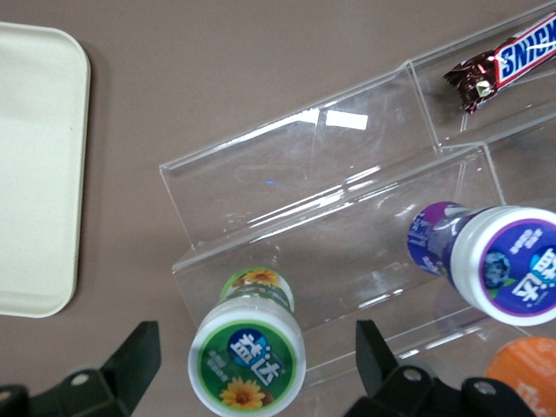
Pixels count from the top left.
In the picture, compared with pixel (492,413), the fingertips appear higher.
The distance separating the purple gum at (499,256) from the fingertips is 4.4 inches.
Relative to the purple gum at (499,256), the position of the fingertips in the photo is lower.
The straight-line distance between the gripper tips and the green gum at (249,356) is 0.6 inches.
